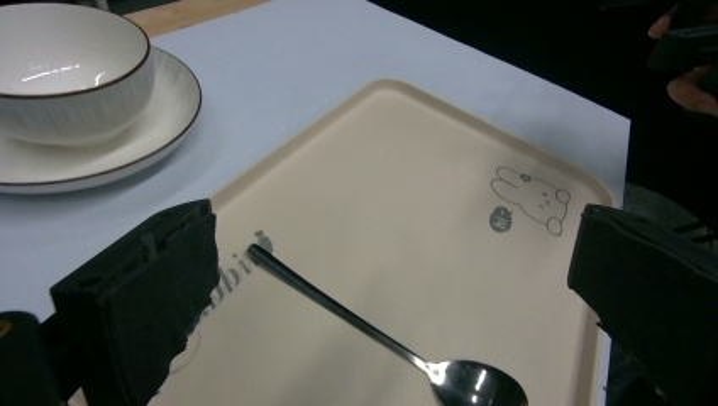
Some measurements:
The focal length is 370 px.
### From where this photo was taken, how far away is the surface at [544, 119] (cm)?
about 44.0cm

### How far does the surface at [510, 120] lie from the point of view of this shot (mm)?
about 423mm

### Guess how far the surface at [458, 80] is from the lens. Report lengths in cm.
about 46.2cm

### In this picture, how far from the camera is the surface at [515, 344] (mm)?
about 234mm

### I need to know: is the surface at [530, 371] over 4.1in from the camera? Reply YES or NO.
YES

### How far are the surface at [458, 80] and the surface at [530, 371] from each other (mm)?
about 352mm

